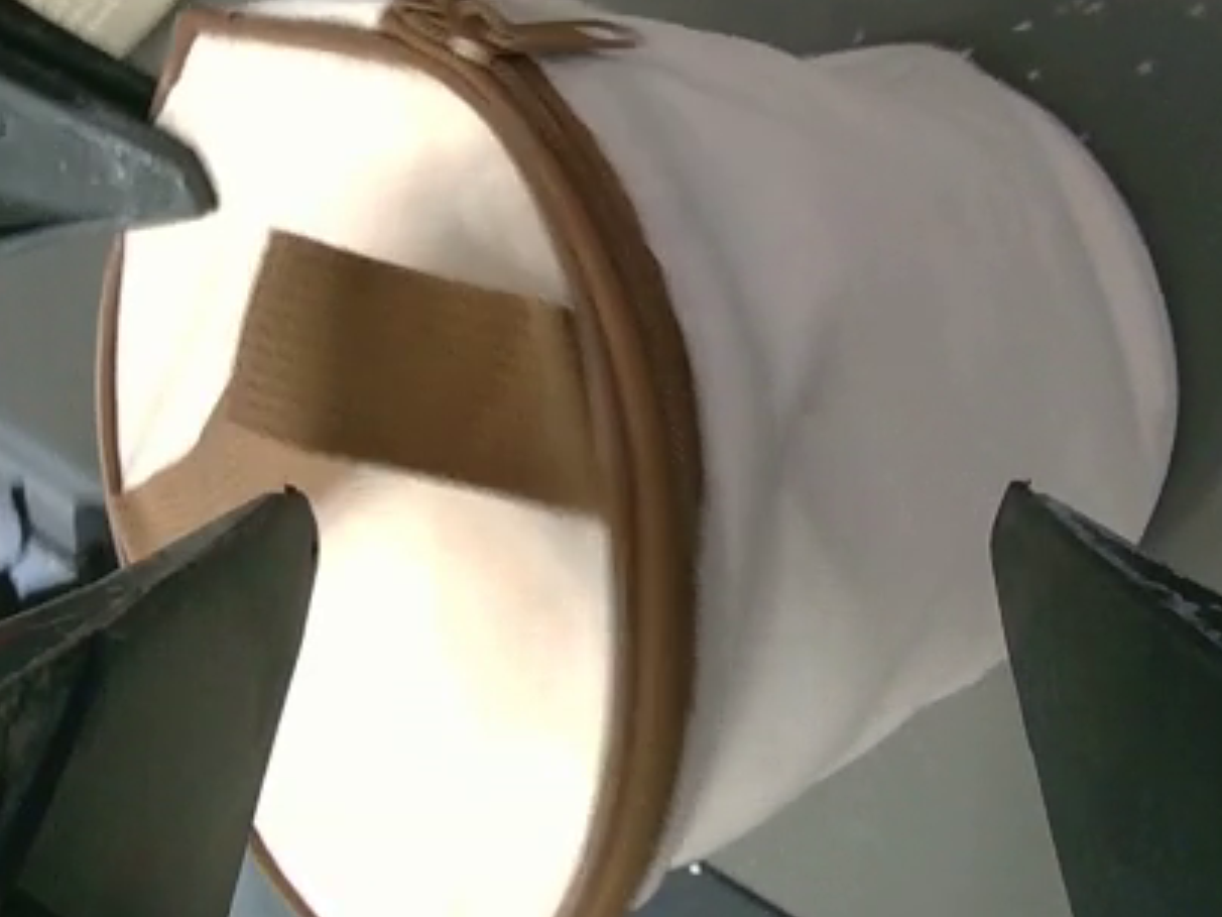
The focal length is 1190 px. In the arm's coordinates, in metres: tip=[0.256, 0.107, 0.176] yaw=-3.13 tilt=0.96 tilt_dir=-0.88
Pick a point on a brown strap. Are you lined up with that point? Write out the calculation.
Brown strap: pixel (412, 373)
Where the gripper would land, going straight down: (653, 513)
Gap right in the picture ≈ -0.026 m
Gap up in the picture ≈ 0.016 m
Picture right, in the arm's axes = (cos(yaw), sin(yaw)) = (cos(-3.13), sin(-3.13)) = (-1.000, -0.012)
Picture up, in the arm's axes = (-sin(yaw), cos(yaw)) = (0.012, -1.000)
Move = gap right * picture right + gap up * picture up = -0.026 * (-1.000, -0.012) + 0.016 * (0.012, -1.000) = (0.026, -0.016) m
Target = tip + move = (0.256, 0.107) + (0.026, -0.016) = (0.282, 0.091) m
Distance to move = sqrt(0.026^2 + (-0.016)^2) = 0.031 m
Lined up (within 0.02 m)? 0.031 >= 0.02, so no
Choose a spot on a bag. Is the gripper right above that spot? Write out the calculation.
Bag: pixel (927, 282)
Where the gripper would land, going straight down: (653, 513)
Gap right in the picture ≈ 0.000 m
Gap up in the picture ≈ 0.023 m
Picture right, in the arm's axes = (cos(yaw), sin(yaw)) = (cos(-3.13), sin(-3.13)) = (-1.000, -0.012)
Picture up, in the arm's axes = (-sin(yaw), cos(yaw)) = (0.012, -1.000)
Move = gap right * picture right + gap up * picture up = 0.000 * (-1.000, -0.012) + 0.023 * (0.012, -1.000) = (0.000, -0.023) m
Target = tip + move = (0.256, 0.107) + (0.000, -0.023) = (0.256, 0.084) m
Distance to move = sqrt(0.000^2 + (-0.023)^2) = 0.023 m
Lined up (within 0.02 m)? 0.023 >= 0.02, so no
